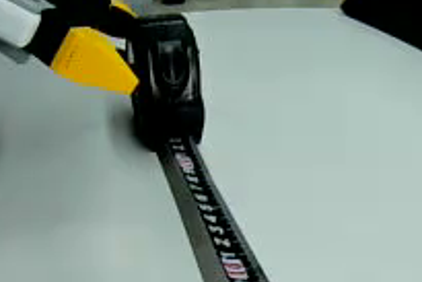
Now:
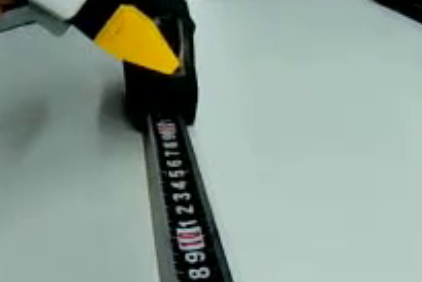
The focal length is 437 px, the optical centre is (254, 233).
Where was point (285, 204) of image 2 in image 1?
[295, 215]
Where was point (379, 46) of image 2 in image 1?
[356, 60]
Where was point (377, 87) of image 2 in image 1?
[360, 102]
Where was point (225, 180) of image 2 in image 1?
[237, 194]
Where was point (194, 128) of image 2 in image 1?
[201, 148]
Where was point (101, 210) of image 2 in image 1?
[127, 227]
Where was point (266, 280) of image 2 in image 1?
out of view
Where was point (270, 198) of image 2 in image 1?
[281, 210]
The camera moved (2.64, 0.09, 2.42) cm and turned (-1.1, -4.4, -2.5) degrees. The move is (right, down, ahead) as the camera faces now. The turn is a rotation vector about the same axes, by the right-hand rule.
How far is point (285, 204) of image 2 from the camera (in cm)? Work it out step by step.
Match in image 1: (295, 215)
Lens distortion: small
Without the rotation = (295, 215) rotated by (1.1, 4.4, 2.5) degrees = (330, 209)
Disparity in x = 330 − 285 = 45 px
Pixels from centre = 330 − 254 = 76 px
Depth = (focal length × move right − pixels from centre × move ahead) / disparity = (437 × 2.64 − 76 × 2.42) / 45 = (1153.68 − 183.92) / 45 = 969.76 / 45 = 21.6 cm
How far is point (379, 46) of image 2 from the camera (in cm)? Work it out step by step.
Match in image 1: (356, 60)
Lens distortion: too large to triangulate
Estimated depth ≈ 43.5 cm
